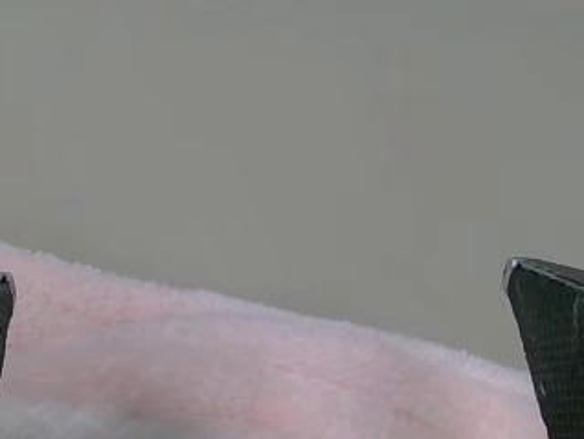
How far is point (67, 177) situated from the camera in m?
0.23

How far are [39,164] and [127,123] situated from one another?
0.04 m

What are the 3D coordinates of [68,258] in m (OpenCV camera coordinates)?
(-0.060, 0.010, 0.189)

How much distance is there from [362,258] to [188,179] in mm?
64

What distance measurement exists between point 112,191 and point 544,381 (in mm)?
156

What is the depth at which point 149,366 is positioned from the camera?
0.486 feet

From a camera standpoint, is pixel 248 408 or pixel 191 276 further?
pixel 191 276

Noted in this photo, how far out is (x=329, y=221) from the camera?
22.0 centimetres

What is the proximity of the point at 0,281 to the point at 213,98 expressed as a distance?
0.661 ft

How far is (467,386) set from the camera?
0.495 ft

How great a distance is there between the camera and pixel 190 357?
15.0 centimetres

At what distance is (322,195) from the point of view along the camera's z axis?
9.17 inches

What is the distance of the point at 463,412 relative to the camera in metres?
0.15

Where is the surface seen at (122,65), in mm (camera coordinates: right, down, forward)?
(-74, -67, 312)

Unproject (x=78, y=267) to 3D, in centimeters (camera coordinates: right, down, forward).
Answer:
(-5.3, 1.2, 17.3)

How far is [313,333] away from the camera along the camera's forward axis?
156 millimetres

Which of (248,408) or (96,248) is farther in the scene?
(96,248)

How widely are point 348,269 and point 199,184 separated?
0.06 meters

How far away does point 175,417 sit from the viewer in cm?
13.8

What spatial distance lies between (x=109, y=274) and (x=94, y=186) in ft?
0.20
